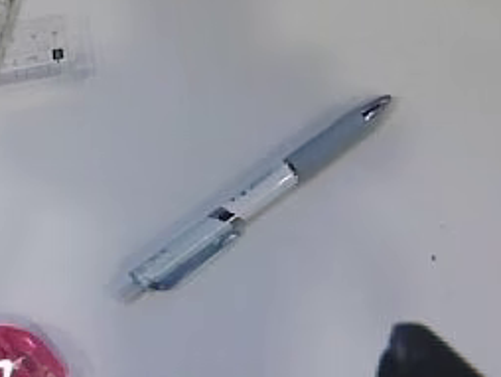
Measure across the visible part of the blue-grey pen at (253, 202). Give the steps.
Real size: about 14.4 cm
Edges: (127, 297), (391, 99)
Size in the image = sqrt((391 - 127)^2 + (297 - 99)^2) = 330 px
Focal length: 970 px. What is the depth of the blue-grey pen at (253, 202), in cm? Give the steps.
Depth = focal length * real size / size in the image = 970 * 14.4 / 330 = 42.3 cm
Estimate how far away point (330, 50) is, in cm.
44.2
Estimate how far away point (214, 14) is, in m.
0.452
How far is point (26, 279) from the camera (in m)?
0.428
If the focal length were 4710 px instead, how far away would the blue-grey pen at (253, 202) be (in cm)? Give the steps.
Depth = focal length * real size / size in the image = 4710 * 14.4 / 330 = 205.5 cm
